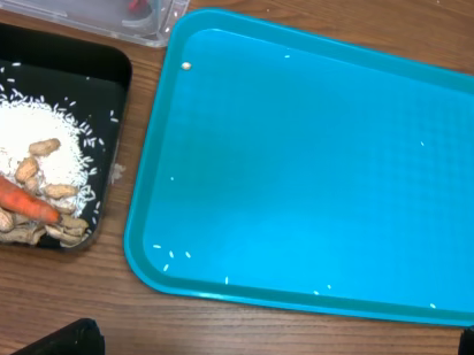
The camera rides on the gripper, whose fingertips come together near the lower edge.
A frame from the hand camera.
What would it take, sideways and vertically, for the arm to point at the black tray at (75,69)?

19.5 cm left and 3.6 cm up, then it's aligned.

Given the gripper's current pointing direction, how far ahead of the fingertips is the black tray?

Looks like 30.0 cm.

